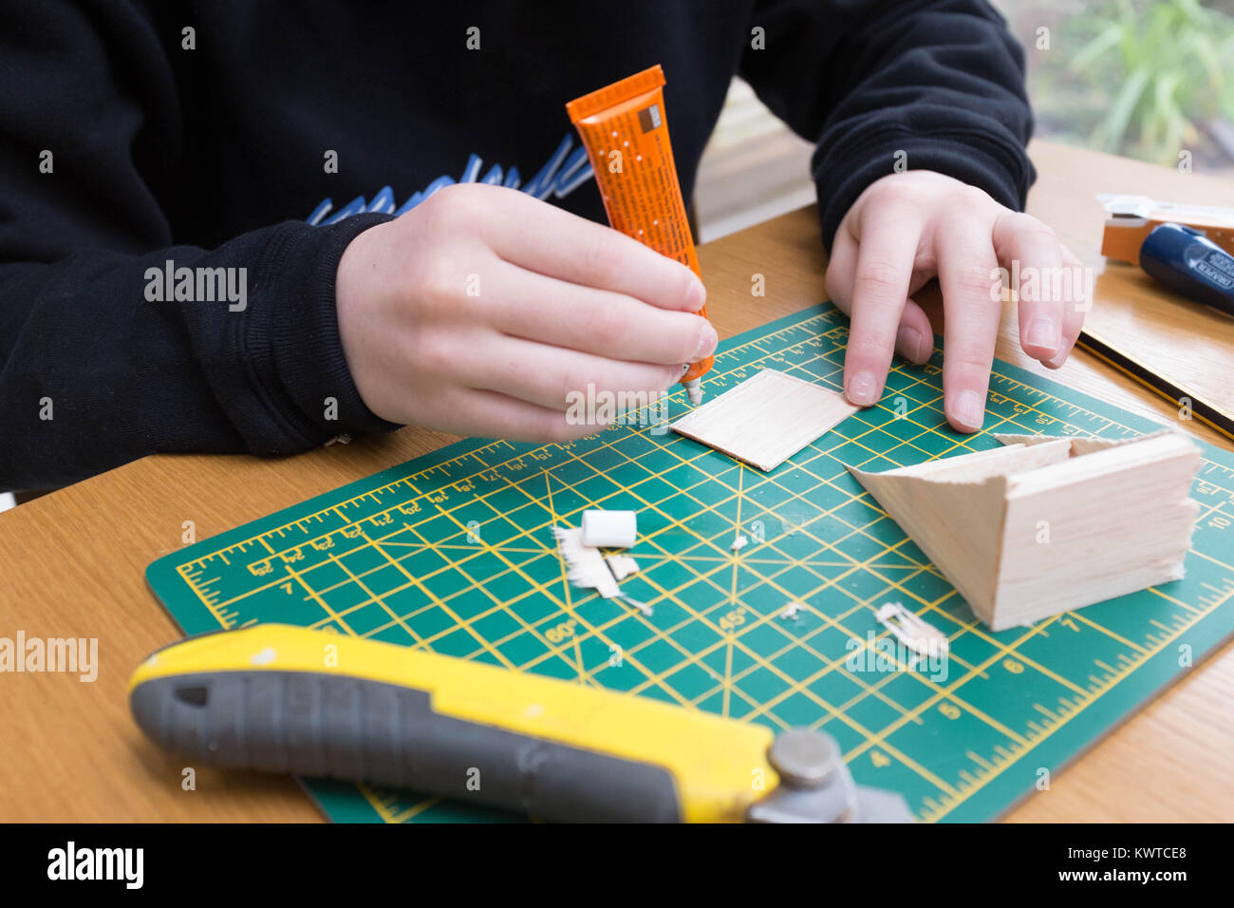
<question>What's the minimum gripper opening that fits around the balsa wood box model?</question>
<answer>4.5 cm</answer>
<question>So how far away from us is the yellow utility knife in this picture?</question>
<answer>24.7 cm</answer>
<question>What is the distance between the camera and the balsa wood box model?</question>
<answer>28.9 cm</answer>
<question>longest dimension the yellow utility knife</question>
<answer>16.5 cm</answer>
